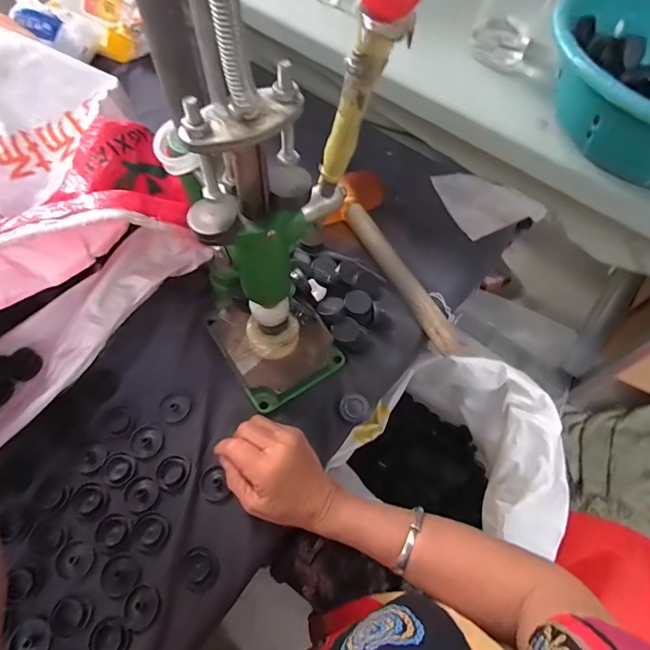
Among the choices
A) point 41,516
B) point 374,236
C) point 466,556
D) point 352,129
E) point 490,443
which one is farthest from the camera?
point 490,443

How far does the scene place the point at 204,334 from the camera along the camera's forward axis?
1.591ft

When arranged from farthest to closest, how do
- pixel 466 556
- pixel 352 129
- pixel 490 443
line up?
1. pixel 490 443
2. pixel 466 556
3. pixel 352 129

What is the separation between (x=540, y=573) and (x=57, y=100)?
2.287 feet

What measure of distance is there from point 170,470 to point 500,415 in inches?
17.27

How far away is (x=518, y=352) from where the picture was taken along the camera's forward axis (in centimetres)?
87.5

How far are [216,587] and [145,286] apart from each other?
1.067 ft

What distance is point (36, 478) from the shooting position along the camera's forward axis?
415mm

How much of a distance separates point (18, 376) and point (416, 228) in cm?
52.8

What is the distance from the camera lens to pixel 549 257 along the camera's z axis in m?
1.116

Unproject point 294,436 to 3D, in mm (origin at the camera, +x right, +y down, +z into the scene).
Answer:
(-29, 108, 396)

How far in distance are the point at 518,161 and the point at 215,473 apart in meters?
0.575

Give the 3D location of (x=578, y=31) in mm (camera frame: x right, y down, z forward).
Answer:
(257, -298, 415)

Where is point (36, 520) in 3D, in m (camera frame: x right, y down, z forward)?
(-0.278, 0.189, 0.395)

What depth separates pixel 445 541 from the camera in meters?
0.362

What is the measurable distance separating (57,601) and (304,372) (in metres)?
0.304

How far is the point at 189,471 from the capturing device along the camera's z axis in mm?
418

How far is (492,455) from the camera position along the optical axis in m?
0.604

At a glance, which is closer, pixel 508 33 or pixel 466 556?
pixel 466 556

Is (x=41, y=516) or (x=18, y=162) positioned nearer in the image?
(x=41, y=516)

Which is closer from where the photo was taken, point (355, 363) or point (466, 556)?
point (466, 556)

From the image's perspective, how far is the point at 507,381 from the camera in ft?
1.829

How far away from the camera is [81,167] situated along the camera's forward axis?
427 millimetres
